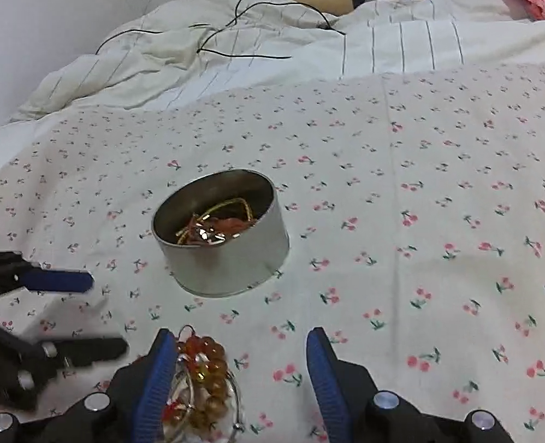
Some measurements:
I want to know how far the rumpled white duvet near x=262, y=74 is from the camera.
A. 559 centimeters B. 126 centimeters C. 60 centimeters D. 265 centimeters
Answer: C
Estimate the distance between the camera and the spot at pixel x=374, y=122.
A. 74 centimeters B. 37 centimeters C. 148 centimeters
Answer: B
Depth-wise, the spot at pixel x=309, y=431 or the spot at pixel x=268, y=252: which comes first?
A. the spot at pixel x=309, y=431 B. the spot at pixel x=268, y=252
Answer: A
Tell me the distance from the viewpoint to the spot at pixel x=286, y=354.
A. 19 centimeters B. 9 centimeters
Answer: A
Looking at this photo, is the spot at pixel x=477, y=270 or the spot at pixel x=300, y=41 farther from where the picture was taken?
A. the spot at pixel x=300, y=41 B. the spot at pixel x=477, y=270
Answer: A
